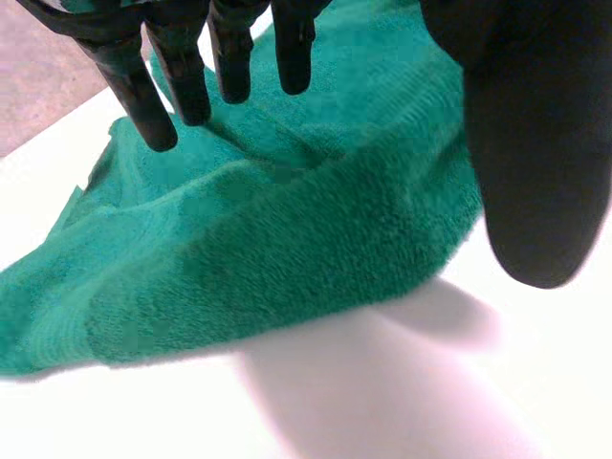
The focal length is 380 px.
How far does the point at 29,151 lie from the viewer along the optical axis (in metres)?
0.570

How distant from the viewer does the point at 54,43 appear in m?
0.589

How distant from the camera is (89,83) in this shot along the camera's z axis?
0.636 m

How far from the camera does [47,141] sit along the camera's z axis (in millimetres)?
573

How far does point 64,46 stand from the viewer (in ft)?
1.962

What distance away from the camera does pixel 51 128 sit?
23.98 inches

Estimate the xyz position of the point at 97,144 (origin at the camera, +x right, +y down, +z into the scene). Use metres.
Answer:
(-0.278, -0.117, 0.494)

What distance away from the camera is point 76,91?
62.8 cm

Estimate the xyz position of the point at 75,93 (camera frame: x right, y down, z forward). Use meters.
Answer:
(-0.391, -0.236, 0.628)

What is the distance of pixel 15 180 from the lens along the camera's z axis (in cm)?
51.2

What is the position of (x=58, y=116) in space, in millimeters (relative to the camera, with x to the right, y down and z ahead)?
(-415, -195, 623)

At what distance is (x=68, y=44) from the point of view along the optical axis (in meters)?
0.601
